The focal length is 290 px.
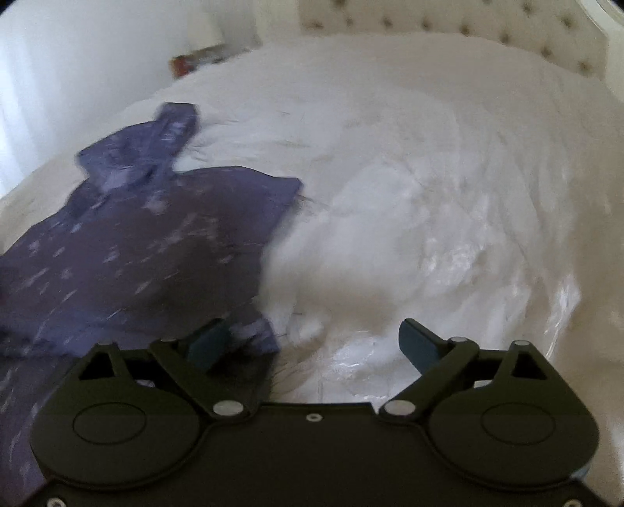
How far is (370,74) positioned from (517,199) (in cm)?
43.3

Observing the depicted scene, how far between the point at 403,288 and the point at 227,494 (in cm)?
14.4

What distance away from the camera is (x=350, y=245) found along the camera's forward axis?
0.191 metres

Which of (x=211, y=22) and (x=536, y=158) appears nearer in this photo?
(x=536, y=158)

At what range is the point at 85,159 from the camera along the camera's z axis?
32.5cm

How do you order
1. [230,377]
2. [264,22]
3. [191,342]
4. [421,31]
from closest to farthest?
[191,342]
[230,377]
[421,31]
[264,22]

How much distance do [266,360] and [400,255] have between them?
0.103m

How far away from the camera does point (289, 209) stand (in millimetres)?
225

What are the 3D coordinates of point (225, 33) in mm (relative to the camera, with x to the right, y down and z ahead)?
(-503, -1256, 1195)

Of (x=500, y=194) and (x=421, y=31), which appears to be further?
(x=421, y=31)

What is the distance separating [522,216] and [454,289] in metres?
0.105

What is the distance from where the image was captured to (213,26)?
1.107 m

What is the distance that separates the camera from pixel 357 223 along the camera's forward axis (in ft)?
0.675

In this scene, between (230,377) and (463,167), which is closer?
(230,377)

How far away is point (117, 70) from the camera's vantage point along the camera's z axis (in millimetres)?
991

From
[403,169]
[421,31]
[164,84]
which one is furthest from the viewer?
[164,84]

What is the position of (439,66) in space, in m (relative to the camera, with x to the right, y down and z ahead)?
(0.264, -0.414, 0.484)

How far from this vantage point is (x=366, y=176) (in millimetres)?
248

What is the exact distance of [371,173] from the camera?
25.1cm

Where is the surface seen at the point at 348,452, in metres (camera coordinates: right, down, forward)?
(0.006, 0.036, 0.045)

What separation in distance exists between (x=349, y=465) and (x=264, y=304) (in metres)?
0.129

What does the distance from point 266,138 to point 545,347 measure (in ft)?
1.153

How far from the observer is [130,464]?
0.034 m
